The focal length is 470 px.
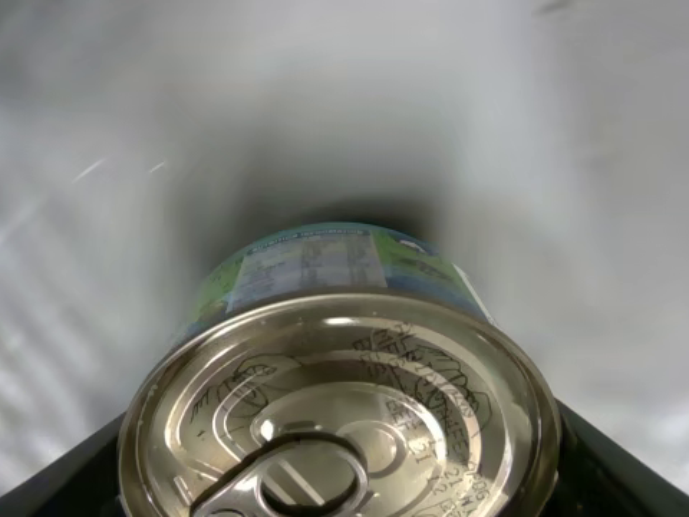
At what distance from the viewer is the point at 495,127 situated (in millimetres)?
105

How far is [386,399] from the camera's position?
0.073 m

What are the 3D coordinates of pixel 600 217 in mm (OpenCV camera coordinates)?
(63, -10, 113)

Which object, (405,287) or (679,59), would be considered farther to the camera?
(679,59)

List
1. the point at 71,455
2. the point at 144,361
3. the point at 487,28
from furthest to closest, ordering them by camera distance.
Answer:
1. the point at 144,361
2. the point at 487,28
3. the point at 71,455

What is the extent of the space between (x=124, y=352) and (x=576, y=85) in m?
0.126

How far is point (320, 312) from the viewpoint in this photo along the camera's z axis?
69 mm

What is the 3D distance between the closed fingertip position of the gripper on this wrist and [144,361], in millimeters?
58

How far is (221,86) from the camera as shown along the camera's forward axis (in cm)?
9.9

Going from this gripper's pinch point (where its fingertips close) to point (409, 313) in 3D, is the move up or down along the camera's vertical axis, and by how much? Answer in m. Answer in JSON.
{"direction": "up", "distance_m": 0.026}

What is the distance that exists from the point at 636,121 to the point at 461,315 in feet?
0.238

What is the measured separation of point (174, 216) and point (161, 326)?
2.9 cm

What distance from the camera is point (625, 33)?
0.330 feet

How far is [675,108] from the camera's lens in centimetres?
10.5

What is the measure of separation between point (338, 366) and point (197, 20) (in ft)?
0.246

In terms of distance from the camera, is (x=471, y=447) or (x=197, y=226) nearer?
(x=471, y=447)

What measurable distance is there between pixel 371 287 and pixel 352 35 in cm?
5.8

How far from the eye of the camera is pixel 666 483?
0.062 meters

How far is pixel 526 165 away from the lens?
0.108 m

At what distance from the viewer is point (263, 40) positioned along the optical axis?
9.7 centimetres

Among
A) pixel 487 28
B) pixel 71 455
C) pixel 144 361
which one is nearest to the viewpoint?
pixel 71 455

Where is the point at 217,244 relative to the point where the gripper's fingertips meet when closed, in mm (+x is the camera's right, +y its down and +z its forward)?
(-30, -37, 16)

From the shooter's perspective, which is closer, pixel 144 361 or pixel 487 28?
pixel 487 28

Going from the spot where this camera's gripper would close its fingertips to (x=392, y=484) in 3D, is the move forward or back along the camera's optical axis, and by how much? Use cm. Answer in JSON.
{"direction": "back", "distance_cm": 1.8}

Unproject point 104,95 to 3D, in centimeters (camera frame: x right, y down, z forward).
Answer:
(-5.1, -3.4, 9.8)

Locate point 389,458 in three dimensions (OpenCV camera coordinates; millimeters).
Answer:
(7, 33, 76)

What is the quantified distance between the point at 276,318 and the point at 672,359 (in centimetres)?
11.9
